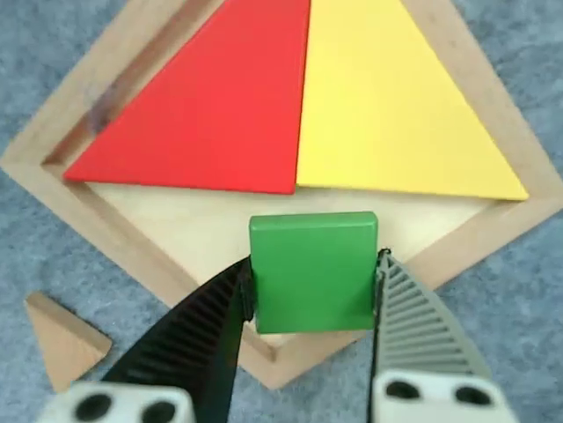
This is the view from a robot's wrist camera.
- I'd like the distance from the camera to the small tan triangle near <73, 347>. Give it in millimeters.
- It's about 150 millimeters away.
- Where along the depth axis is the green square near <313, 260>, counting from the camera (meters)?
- 0.119 meters from the camera.
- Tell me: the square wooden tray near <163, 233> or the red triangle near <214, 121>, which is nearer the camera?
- The red triangle, by the look of it.
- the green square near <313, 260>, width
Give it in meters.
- It's about 0.037 meters across.
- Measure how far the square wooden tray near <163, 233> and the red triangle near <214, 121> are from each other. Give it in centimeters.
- That's roughly 4.7 centimeters.
